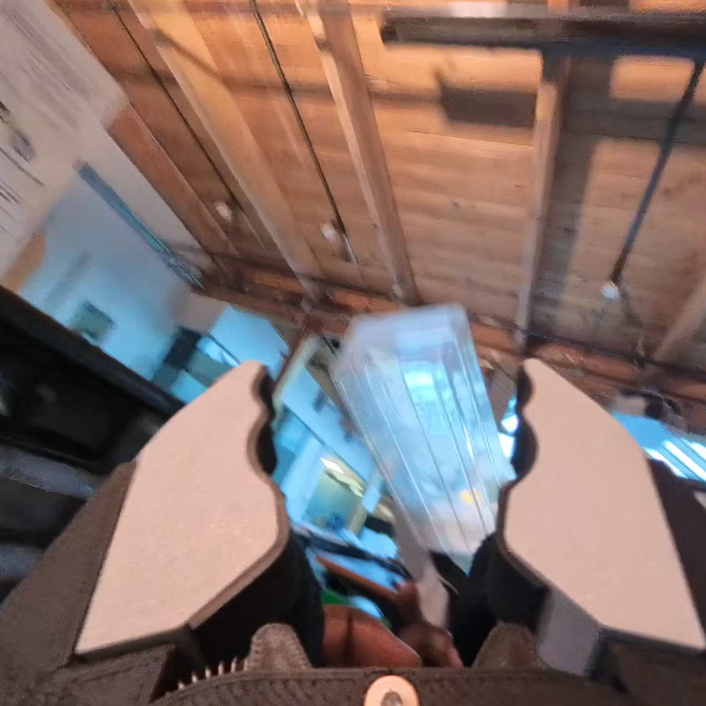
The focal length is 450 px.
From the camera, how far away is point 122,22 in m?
3.683

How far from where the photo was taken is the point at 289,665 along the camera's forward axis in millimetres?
53

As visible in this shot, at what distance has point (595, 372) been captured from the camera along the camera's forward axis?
4304 mm

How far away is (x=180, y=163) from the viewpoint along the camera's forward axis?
4.925m

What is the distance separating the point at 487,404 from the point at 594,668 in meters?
0.152

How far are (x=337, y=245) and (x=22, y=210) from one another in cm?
444.4

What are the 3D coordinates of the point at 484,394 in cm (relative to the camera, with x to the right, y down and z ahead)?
(6.1, 2.0, 19.9)

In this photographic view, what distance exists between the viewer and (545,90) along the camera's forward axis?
228.7 cm

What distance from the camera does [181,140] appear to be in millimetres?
4606

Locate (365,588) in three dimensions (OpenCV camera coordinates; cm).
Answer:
(5.7, 93.4, 169.7)

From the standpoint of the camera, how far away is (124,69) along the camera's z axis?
4123 millimetres

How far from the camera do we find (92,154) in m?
4.837

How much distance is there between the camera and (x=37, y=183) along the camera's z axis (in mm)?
596

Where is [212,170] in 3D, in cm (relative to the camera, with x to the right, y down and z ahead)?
(-132.5, -174.1, 478.2)

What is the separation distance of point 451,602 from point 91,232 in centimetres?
571.5
